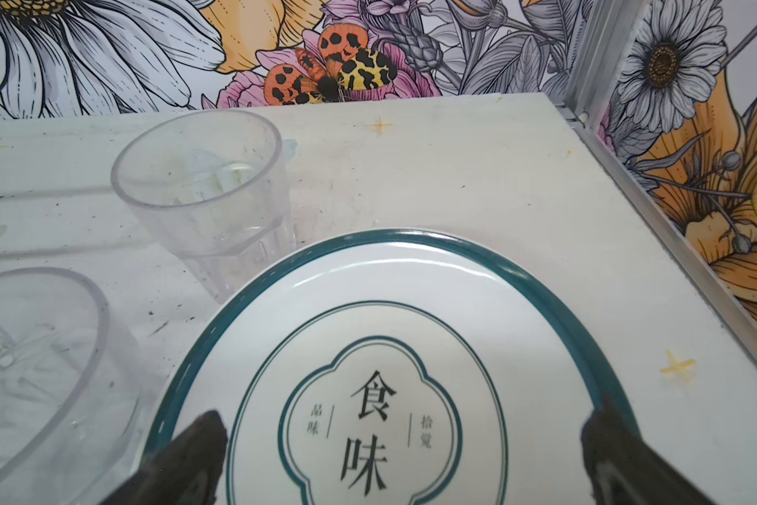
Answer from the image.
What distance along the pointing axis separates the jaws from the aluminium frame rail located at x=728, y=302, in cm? approximately 17.2cm
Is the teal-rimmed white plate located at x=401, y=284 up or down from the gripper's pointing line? down
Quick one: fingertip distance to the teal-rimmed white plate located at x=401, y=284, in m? approximately 0.107m
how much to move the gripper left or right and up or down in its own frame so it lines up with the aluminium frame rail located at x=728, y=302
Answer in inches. right by 10.6in, then down by 3.9in
